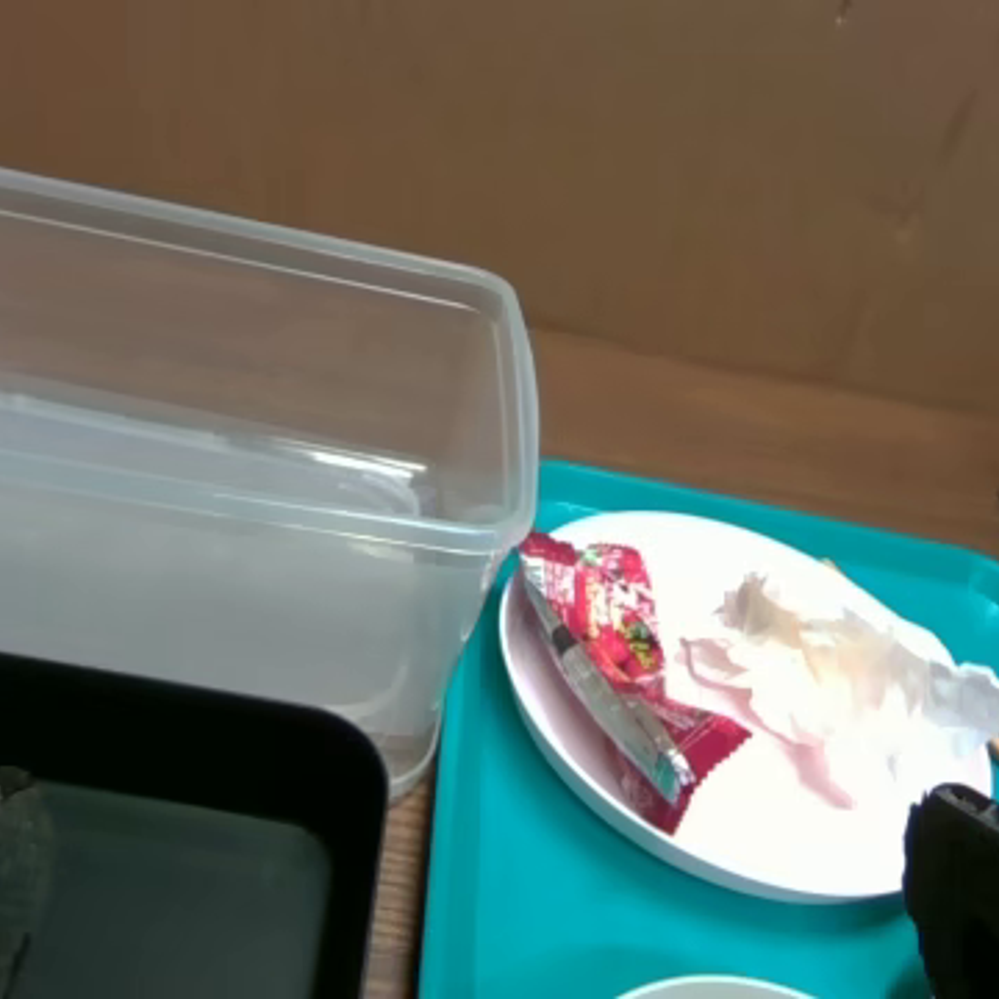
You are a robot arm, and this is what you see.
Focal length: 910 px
- How should I move, left or right, to get my gripper in line with the teal tray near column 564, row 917?
- Right.
- would 7 cm of forward travel leave the gripper short of the teal tray
Write 1 for yes and 0 for no.
- 1
